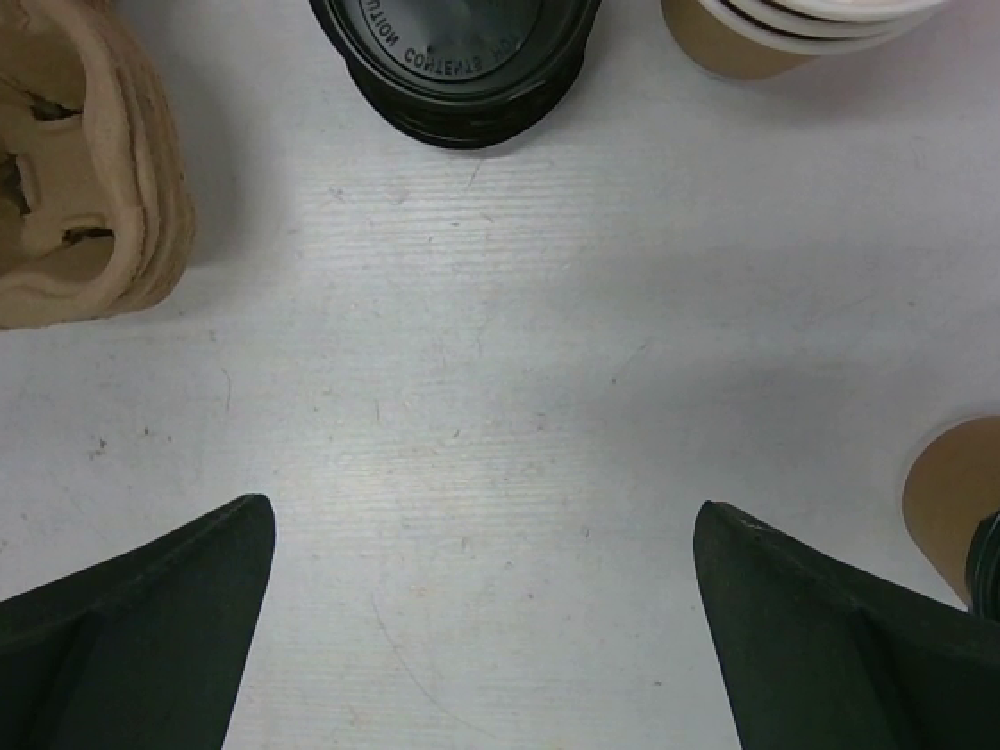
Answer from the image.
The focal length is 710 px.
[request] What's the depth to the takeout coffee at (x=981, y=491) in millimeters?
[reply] 222 millimetres.
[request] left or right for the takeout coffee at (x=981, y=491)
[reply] Right.
